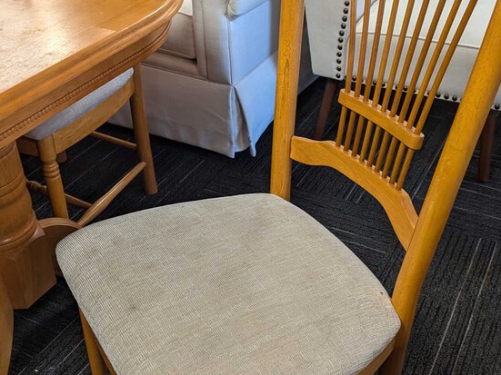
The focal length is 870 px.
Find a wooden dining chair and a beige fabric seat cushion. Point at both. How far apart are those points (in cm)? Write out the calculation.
Wooden dining chair: at (275, 269), depth ≈ 124.2 cm
Beige fabric seat cushion: at (225, 319), depth ≈ 116.9 cm
Offset in the image plane ≈ 9.0 cm
Depth offset = 124.2 − 116.9 = 7.3 cm
Distance = √(offset in the image plane² + depth offset²) = √(9.0² + 7.3²) = 11.6 cm
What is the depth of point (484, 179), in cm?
212.7
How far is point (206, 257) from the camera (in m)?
1.252
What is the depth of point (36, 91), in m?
1.205
